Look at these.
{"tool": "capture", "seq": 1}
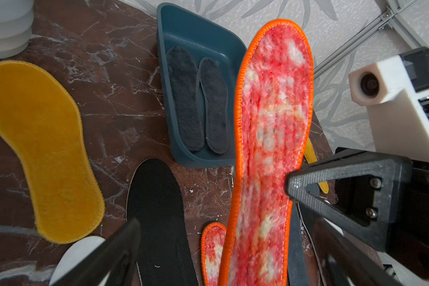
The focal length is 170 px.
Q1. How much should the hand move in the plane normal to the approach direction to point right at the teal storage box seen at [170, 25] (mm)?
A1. left 137; up 110

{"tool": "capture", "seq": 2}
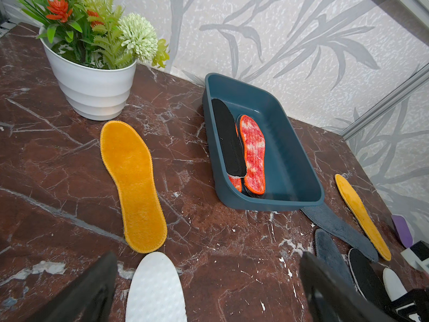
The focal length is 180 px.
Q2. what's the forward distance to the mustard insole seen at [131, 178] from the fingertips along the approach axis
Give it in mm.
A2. 196

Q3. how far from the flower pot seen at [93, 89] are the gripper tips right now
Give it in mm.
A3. 298

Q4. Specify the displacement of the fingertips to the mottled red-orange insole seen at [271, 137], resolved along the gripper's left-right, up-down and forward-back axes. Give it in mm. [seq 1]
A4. right 34; up 22; forward 57

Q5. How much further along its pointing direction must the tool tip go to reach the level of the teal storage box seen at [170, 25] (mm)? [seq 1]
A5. 402

